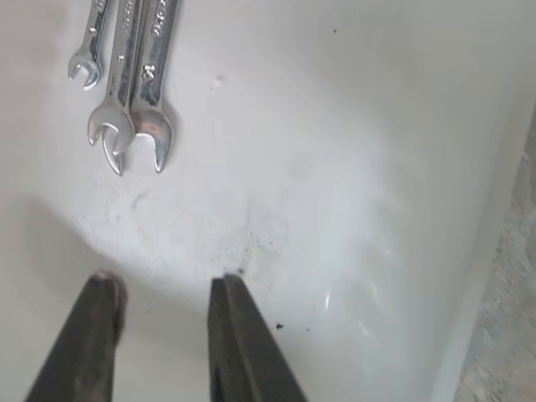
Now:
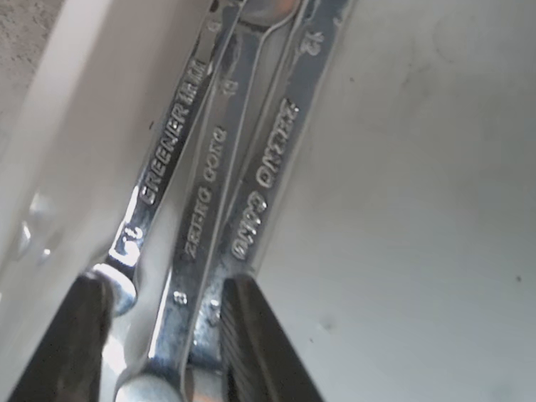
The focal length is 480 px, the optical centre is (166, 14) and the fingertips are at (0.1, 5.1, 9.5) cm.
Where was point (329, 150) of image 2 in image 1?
out of view
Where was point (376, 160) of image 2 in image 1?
out of view
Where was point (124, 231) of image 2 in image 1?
[87, 31]
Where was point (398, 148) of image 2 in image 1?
out of view
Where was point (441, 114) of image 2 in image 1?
out of view
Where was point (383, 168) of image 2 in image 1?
out of view
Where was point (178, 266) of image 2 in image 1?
[121, 46]
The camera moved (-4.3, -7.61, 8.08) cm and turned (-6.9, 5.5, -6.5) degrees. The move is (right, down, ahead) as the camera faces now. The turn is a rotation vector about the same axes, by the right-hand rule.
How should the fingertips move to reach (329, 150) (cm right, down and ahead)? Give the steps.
Match in image 1: out of view, so can't triangulate
Depth ≈ 12.4 cm
Right of the camera ≈ 4.2 cm
Down from the camera ≈ 3.3 cm
From the fingertips = (right, down, depth) − fingertips = (4.2, 3.3, 12.4) − (0.1, 5.1, 9.5) = (4.1, -1.8, 2.9) cm
Would closing now pinch that exact spot? no
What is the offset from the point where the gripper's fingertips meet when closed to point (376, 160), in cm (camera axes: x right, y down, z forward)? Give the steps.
Match in image 1: out of view, so can't triangulate
Depth ≈ 12.4 cm
Right of the camera ≈ 5.4 cm
Down from the camera ≈ 3.5 cm
From the fingertips = (right, down, depth) − fingertips = (5.4, 3.5, 12.4) − (0.1, 5.1, 9.5) = (5.3, -1.6, 2.9) cm
Would closing now pinch that exact spot? no
